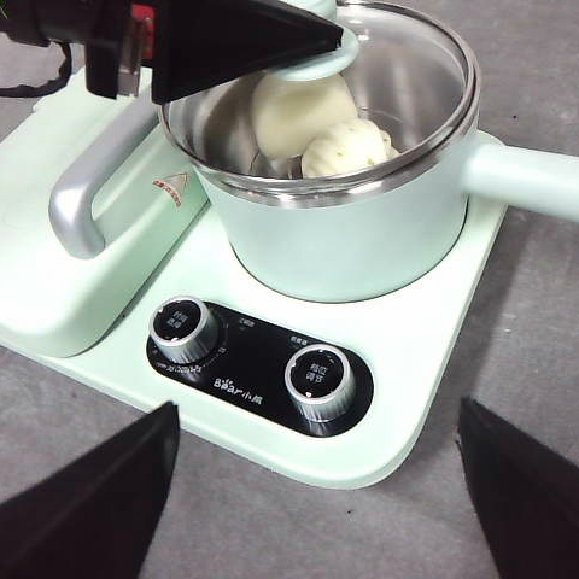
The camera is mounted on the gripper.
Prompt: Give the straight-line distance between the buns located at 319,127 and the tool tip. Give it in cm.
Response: 22.9cm from the fingertips.

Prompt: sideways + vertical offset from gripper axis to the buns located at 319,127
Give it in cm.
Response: You'd move 0.1cm to the right and 4.5cm up.

